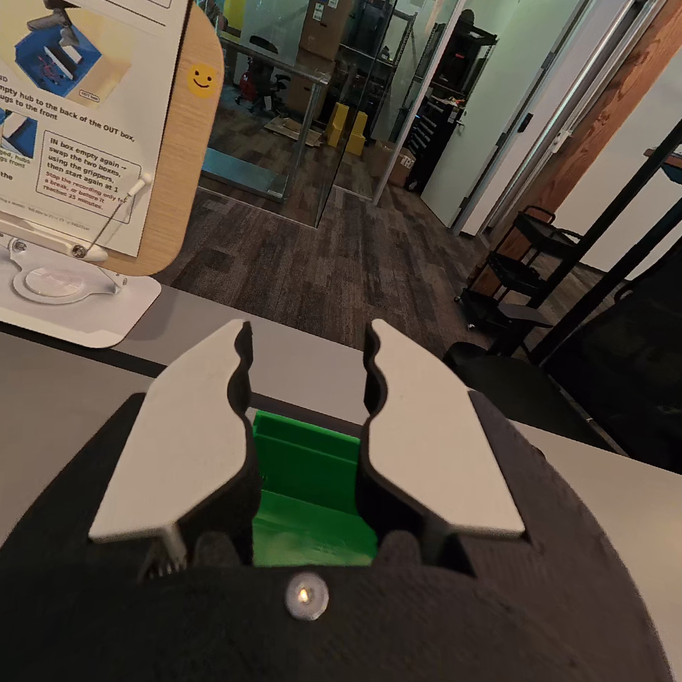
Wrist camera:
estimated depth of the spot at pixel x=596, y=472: 26 in.
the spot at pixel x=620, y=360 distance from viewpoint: 48 in.
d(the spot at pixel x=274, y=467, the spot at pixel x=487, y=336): 92 in.
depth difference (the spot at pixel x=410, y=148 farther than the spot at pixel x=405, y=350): 191 in.
